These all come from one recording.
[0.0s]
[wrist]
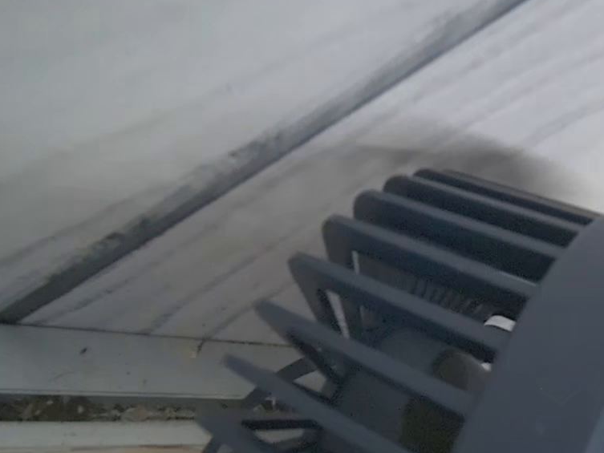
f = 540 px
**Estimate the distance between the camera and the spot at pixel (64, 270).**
148mm

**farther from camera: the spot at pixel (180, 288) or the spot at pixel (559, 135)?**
the spot at pixel (180, 288)

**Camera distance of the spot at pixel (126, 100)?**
107mm

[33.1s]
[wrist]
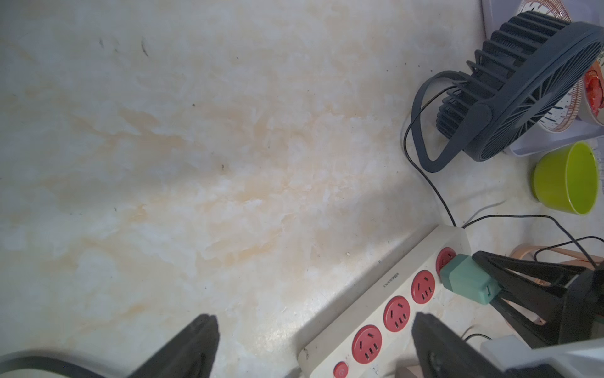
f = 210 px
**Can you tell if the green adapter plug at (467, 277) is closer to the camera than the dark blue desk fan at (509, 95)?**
nope

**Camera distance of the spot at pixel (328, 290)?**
230mm

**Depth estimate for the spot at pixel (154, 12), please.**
176mm

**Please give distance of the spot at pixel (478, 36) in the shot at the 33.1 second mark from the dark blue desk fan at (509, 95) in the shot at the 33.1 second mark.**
219mm

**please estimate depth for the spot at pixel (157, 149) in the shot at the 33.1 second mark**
176mm

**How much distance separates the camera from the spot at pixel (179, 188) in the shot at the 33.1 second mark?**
181mm

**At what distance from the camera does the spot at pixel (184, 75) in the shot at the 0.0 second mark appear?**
103mm

